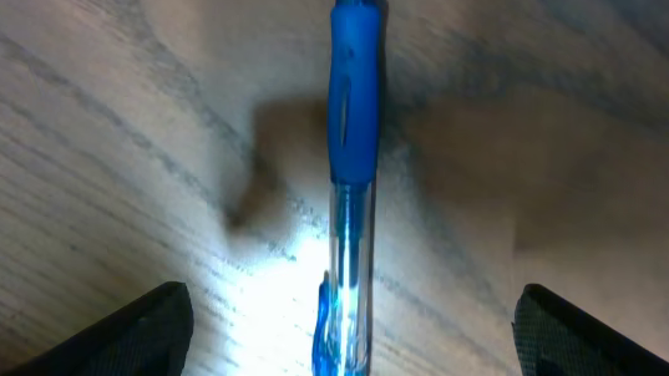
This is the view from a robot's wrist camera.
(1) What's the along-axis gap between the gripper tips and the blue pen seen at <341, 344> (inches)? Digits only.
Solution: 0.3
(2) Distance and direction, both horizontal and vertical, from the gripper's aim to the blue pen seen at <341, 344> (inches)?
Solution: left: 0.0 / down: 0.9
